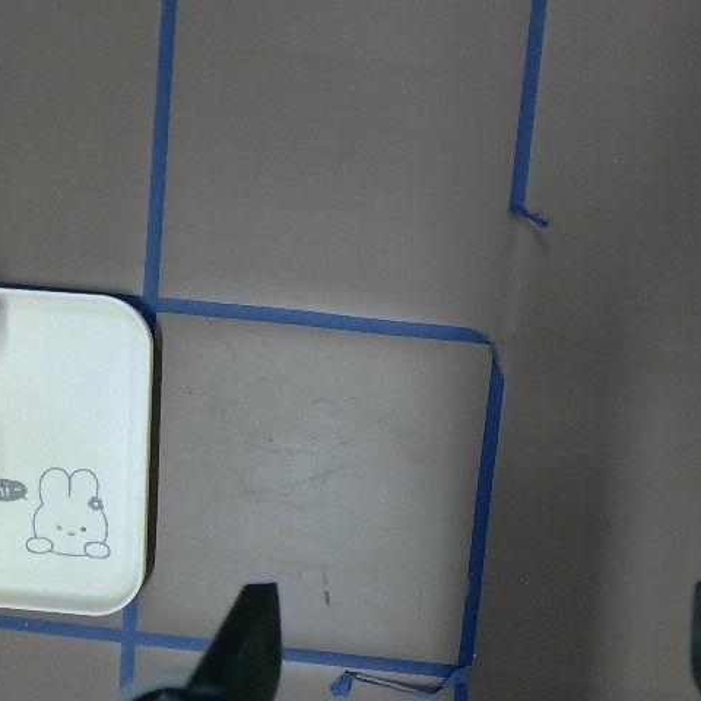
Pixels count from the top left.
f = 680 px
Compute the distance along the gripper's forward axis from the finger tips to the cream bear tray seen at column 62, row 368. Estimated 0.307 metres.
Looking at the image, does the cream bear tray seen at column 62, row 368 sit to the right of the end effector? Nope.
